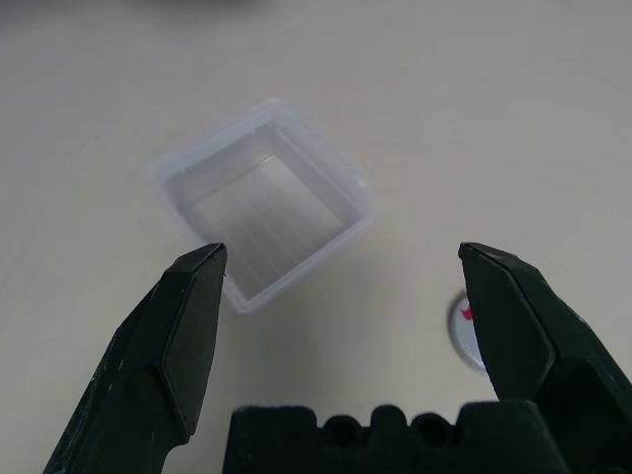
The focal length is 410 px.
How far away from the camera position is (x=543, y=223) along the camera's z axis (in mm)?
290

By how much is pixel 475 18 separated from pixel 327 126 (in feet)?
0.760

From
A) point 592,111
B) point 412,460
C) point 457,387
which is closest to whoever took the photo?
point 412,460

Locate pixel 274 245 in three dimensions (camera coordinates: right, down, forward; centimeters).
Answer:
(-2.9, 0.6, 27.5)

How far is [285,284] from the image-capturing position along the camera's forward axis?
0.261 metres

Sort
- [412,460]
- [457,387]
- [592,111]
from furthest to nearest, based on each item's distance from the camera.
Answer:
[592,111], [457,387], [412,460]

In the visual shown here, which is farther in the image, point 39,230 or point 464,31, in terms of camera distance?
point 464,31

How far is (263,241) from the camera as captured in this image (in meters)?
0.276

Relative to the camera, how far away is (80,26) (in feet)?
1.350

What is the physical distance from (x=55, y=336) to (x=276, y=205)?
0.535 feet

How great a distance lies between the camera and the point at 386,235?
0.282 meters

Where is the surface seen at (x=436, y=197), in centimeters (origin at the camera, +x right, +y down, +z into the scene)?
(9.0, -3.0, 30.1)

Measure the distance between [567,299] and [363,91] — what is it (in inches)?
9.15

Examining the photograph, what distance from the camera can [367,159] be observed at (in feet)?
1.037

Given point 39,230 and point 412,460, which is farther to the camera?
point 39,230

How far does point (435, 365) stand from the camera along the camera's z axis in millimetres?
237

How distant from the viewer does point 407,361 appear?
239mm

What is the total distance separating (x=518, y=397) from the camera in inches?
3.49

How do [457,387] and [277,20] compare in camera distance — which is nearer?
[457,387]

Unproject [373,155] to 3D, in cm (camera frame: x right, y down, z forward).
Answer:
(4.5, -6.5, 31.9)

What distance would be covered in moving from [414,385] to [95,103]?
345 mm

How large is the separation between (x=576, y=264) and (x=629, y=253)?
0.041 m

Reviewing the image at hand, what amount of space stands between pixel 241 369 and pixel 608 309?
9.22 inches
